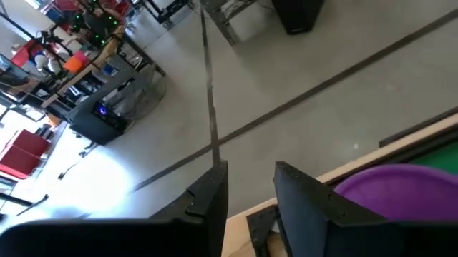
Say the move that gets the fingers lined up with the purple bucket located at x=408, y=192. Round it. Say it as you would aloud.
twenty centimetres to the right; ten centimetres down
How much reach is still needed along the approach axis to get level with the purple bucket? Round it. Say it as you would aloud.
thirteen centimetres
